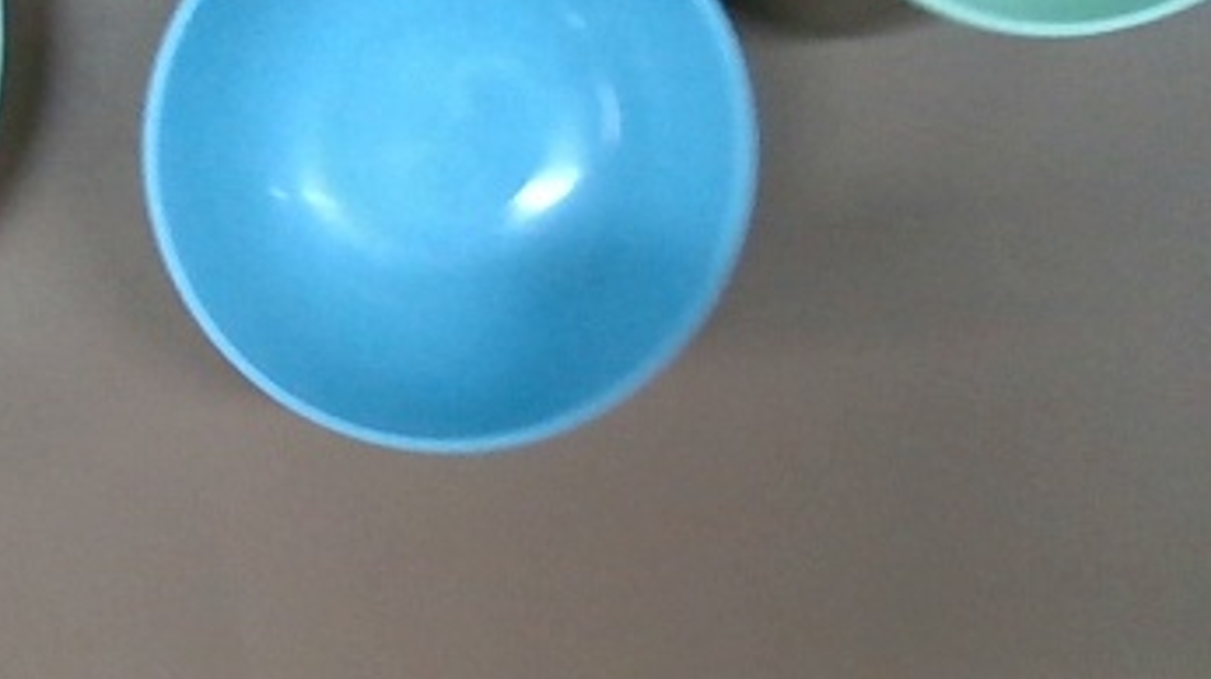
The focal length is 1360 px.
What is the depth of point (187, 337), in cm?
37.3
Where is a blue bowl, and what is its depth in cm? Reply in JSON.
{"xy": [453, 138], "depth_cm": 34.9}
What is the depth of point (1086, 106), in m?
0.356
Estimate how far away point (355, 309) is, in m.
0.345
